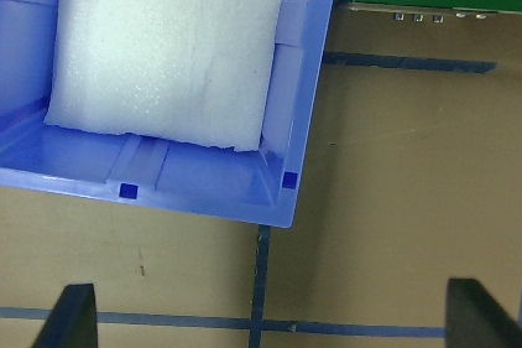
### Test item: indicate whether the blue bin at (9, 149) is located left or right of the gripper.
left

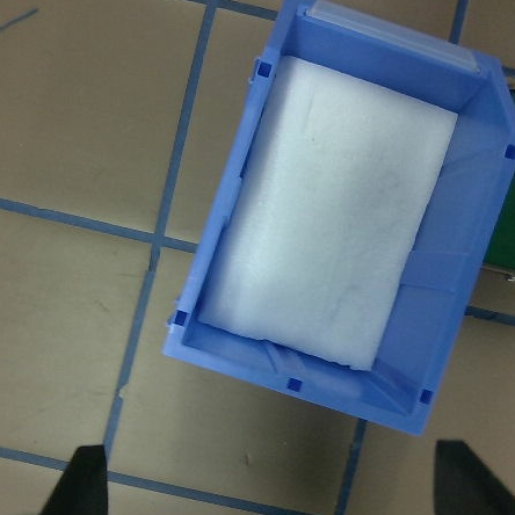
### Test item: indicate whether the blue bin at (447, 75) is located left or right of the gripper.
right

